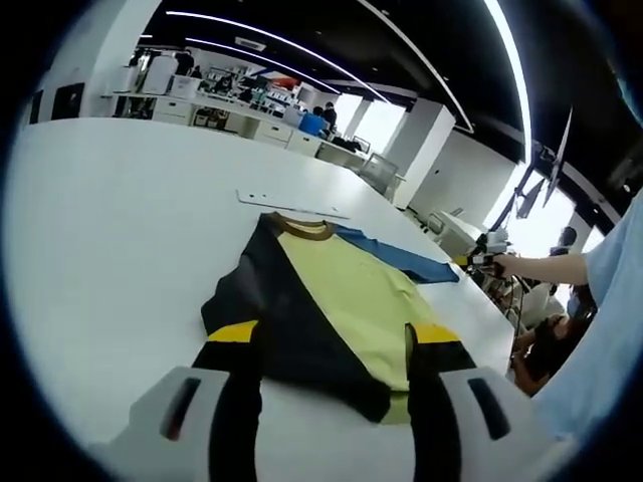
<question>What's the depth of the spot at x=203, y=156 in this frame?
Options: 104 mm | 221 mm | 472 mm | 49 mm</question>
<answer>472 mm</answer>
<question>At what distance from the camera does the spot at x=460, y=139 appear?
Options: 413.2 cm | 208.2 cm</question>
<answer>413.2 cm</answer>
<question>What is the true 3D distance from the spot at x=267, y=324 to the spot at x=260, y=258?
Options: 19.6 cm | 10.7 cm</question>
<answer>10.7 cm</answer>
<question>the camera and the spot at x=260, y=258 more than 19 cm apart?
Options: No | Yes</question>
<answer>Yes</answer>
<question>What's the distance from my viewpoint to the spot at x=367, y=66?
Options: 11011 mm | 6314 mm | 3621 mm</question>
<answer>3621 mm</answer>
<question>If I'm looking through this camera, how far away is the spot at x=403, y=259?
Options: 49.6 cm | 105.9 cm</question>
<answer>49.6 cm</answer>
